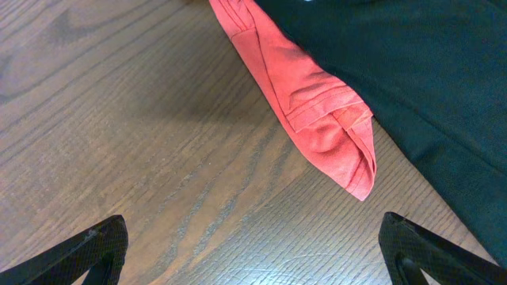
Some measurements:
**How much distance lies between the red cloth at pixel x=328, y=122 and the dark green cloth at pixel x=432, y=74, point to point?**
~10.4 centimetres.

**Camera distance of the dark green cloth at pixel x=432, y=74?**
~22.4 centimetres.

